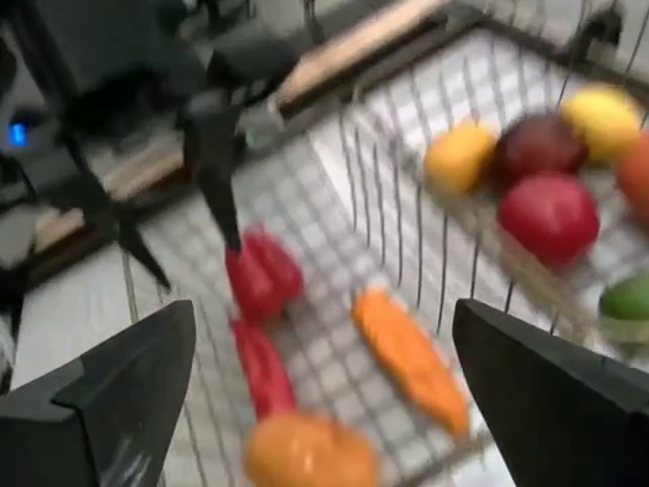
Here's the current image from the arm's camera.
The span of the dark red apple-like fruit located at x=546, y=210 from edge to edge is 0.067 metres.
